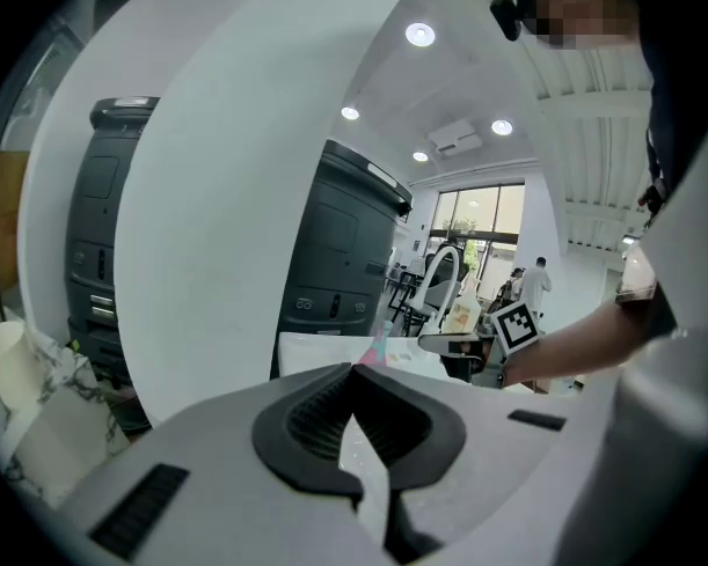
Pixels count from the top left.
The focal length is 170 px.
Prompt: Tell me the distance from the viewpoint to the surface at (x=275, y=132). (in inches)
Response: around 5.7 inches

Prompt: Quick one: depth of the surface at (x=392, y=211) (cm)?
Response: around 64.2 centimeters

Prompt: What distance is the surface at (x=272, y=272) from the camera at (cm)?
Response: around 18.6 centimeters

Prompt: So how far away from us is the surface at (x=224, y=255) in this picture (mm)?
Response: around 158 millimeters

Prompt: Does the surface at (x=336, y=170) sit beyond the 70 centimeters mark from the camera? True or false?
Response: false

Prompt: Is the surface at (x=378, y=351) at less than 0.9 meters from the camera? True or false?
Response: true

